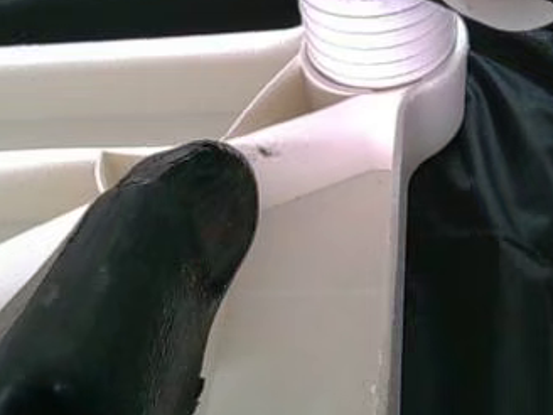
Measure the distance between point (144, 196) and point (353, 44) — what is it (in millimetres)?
168

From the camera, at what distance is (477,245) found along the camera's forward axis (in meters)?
0.245

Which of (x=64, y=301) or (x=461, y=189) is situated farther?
(x=461, y=189)

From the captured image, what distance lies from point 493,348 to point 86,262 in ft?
0.595

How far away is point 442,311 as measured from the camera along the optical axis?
22.9 cm

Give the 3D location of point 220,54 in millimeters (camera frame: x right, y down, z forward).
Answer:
(-23, -62, 279)

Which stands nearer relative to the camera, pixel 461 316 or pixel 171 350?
pixel 171 350

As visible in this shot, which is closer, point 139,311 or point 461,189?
point 139,311

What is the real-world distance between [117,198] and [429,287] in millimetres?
176

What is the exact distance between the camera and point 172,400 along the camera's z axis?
0.074m

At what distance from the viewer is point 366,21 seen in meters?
0.223

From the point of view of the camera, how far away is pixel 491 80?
0.296m

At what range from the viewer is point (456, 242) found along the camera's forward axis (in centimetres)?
24.7

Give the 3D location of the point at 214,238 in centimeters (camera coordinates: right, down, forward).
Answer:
(-0.8, 0.4, 8.9)

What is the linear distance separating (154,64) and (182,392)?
226 millimetres

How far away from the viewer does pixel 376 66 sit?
9.21 inches

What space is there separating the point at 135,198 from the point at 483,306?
0.179m

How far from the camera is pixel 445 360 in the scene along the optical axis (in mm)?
219

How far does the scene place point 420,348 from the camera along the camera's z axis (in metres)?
0.222

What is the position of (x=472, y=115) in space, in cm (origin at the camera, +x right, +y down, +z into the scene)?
(8.4, -3.9, 28.3)
